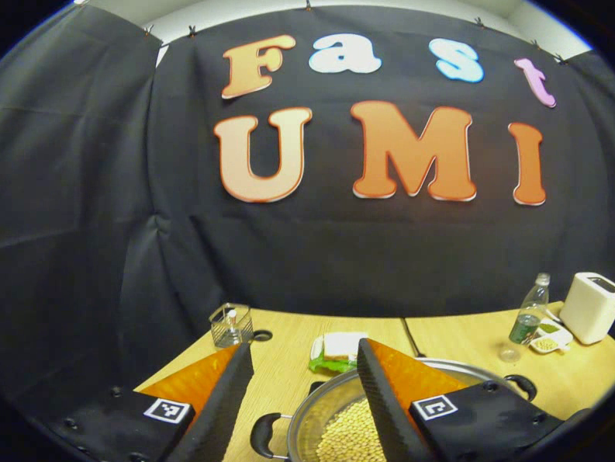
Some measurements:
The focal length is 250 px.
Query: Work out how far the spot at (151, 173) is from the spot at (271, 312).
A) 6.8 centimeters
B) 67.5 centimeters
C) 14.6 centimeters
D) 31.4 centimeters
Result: B
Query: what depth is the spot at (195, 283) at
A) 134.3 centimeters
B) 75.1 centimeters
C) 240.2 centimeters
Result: B
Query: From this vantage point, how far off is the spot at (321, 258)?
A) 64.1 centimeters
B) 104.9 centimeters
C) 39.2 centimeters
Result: A
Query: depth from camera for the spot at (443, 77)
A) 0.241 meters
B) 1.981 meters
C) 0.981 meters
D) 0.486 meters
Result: D
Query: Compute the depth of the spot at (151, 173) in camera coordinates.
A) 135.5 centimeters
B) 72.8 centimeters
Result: B
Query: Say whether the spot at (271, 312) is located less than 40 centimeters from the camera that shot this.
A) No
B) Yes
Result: A
